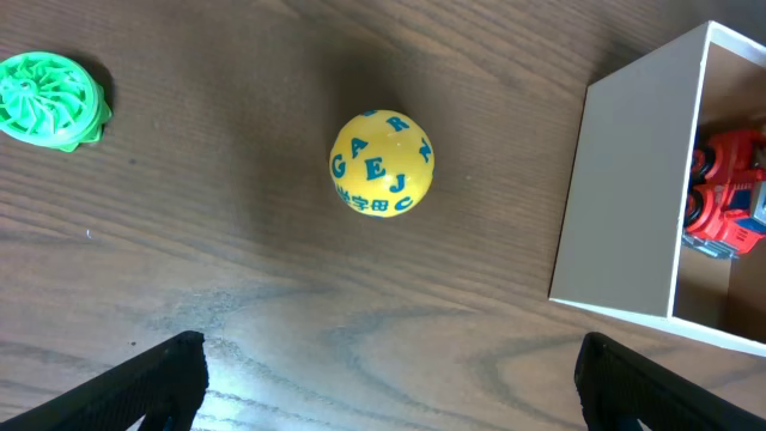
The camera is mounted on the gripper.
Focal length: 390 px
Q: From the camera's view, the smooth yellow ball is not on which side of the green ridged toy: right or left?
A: left
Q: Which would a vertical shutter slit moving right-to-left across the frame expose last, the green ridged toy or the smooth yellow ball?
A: the green ridged toy
